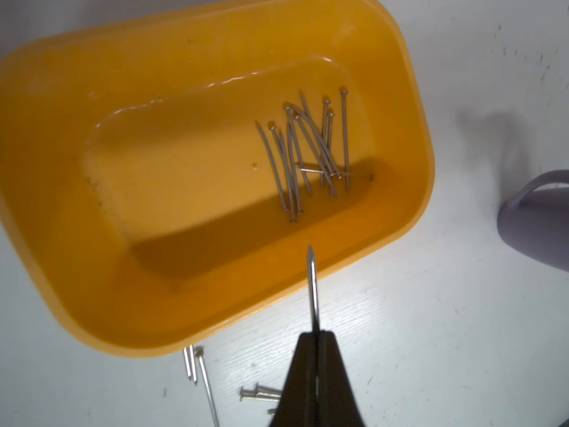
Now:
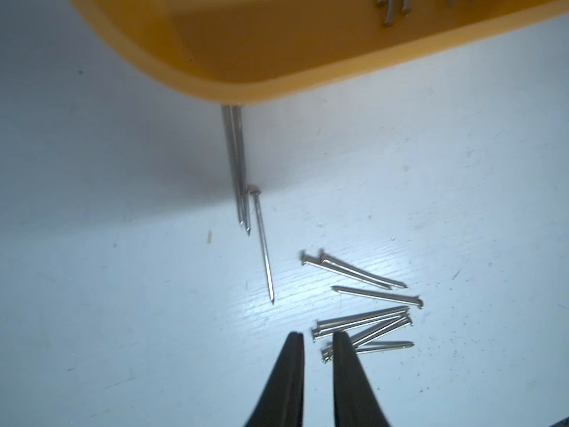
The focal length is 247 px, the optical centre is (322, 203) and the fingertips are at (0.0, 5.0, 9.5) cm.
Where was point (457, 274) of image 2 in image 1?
[370, 379]
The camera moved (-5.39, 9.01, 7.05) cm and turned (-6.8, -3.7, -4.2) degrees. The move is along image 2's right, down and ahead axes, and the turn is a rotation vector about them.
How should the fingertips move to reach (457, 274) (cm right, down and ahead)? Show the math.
Match in image 1: (370, 379)
Lens distortion: small
With the camera's turn undone = (370, 379) rotated by (6.8, 3.7, 4.2) degrees = (371, 343)
Disparity in x = 371 - 457 = -86 px
Pixels from centre = 371 - 322 = 49 px
Depth = (focal length · move right - pixels from centre · move ahead) / disparity = (247 · (-5.39) - 49 · 7.05) / (-86) = (-1331.33 - 345.45) / (-86) = -1676.78 / (-86) = 19.5 cm
Right of the camera ≈ 10.7 cm
Down from the camera ≈ 5.3 cm
Offset = (right, down, depth) - fingertips = (10.7, 5.3, 19.5) - (0.0, 5.0, 9.5) = (10.7, 0.3, 10.0) cm
Would closing now pinch that exact spot? no
